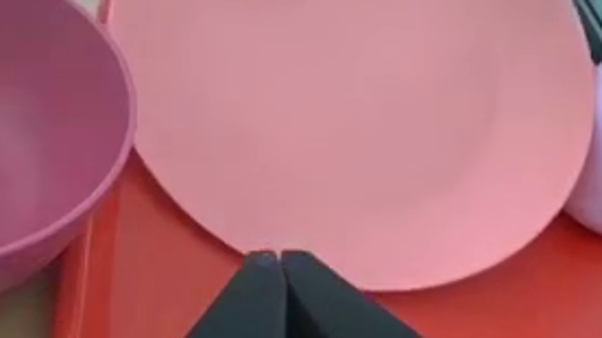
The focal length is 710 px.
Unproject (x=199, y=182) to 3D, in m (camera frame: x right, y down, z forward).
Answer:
(-0.048, 0.006, 0.325)

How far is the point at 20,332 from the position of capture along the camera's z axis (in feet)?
0.841

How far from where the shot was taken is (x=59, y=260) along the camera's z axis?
279 mm

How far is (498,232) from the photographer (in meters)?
0.356

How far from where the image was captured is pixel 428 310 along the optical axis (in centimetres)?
33.6

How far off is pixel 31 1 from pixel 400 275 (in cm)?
20.3

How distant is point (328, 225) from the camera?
0.341 meters

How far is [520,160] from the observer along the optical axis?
0.366m

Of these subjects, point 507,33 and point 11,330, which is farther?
point 507,33

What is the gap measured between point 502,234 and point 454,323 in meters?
0.052

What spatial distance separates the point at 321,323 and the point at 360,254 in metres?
0.260

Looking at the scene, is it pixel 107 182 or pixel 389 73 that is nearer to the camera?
pixel 107 182

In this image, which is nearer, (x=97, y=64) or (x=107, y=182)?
(x=107, y=182)

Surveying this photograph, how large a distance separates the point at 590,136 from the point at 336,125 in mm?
126

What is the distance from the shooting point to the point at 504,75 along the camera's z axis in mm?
372

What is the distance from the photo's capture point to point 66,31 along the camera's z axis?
27.4 cm

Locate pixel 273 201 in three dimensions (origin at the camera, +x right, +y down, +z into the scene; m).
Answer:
(-0.014, 0.015, 0.338)

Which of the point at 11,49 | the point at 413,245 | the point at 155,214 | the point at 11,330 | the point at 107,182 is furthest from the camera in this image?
the point at 413,245

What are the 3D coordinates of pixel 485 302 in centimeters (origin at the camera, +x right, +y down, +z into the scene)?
(8.8, 6.4, 35.3)

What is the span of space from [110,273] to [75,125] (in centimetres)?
6.2

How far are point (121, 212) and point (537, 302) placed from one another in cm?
21.0

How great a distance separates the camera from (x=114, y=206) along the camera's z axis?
30.5 cm

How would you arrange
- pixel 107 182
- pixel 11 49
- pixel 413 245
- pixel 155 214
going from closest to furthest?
pixel 107 182 → pixel 11 49 → pixel 155 214 → pixel 413 245
